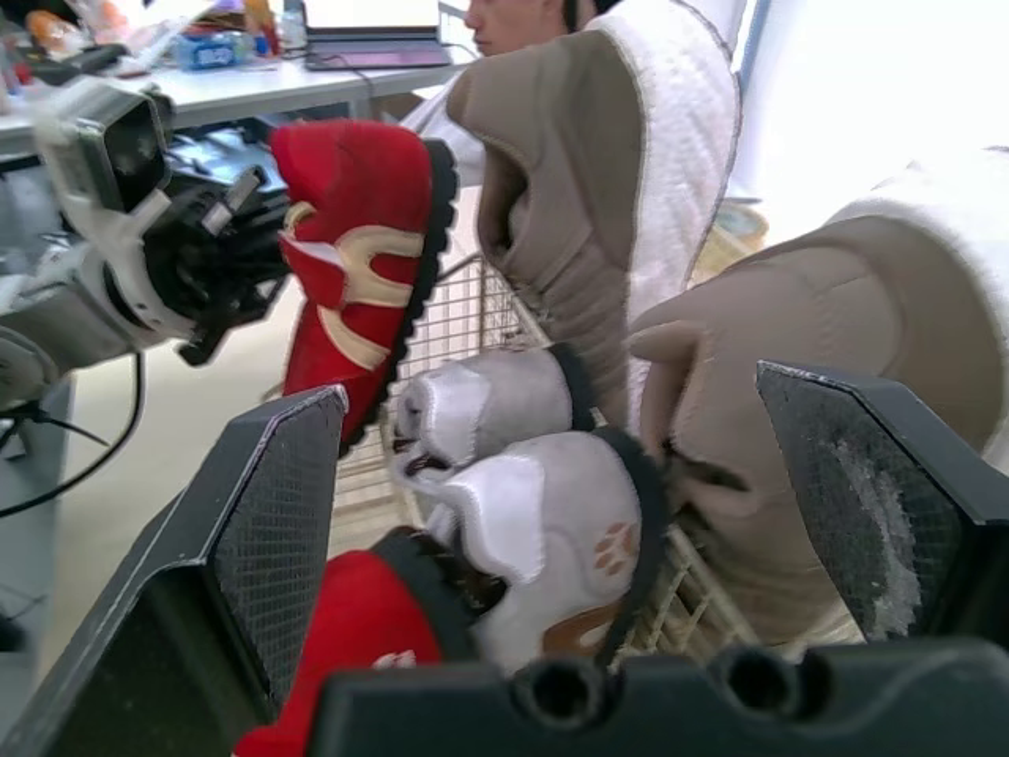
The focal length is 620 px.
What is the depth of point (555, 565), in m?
0.168
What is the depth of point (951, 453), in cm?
6.4
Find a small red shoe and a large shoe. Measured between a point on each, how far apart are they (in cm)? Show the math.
Small red shoe: at (372, 188), depth ≈ 22.0 cm
Large shoe: at (607, 125), depth ≈ 23.7 cm
Offset in the image plane ≈ 9.2 cm
Depth offset = 23.7 − 22.0 = 1.7 cm
Distance = √(offset in the image plane² + depth offset²) = √(9.2² + 1.7²) = 9.4 cm
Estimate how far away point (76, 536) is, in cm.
39.1
